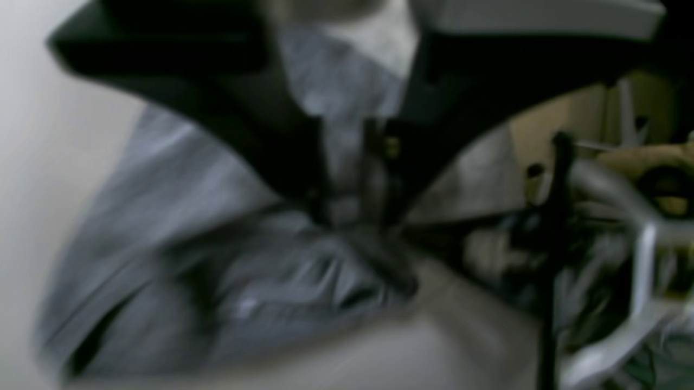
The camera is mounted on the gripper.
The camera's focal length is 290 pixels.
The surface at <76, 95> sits 17.2 cm from the camera.
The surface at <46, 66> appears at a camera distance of 16.3 cm.
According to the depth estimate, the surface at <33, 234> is 17.7 cm from the camera.
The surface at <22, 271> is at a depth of 17.8 cm.
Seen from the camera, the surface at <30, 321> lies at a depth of 18.0 cm.
